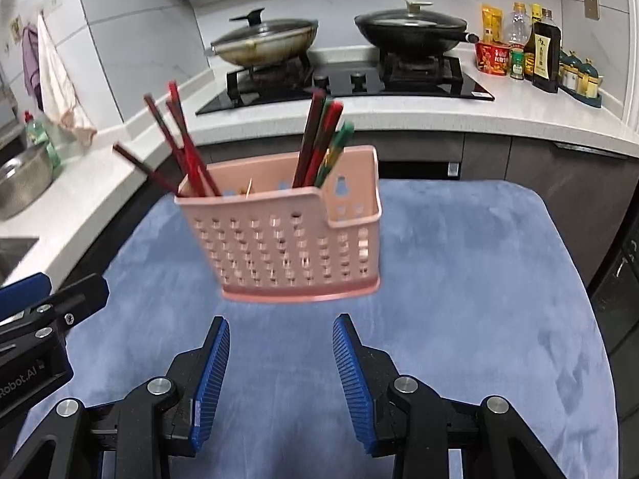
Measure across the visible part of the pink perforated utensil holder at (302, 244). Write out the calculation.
Actual size: about 17.5 cm
Opposite edges: (197, 238), (379, 219)
Apparent size = sqrt((379 - 197)^2 + (238 - 219)^2) = 183 px
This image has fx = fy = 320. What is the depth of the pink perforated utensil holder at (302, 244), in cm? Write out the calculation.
Depth = focal length * actual size / apparent size = 320 * 17.5 / 183 = 30.6 cm
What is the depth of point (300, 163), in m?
0.236
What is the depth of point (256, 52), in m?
0.710
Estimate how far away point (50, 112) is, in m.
0.646
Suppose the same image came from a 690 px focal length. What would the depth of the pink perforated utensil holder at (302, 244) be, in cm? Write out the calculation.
Depth = focal length * actual size / apparent size = 690 * 17.5 / 183 = 66.0 cm
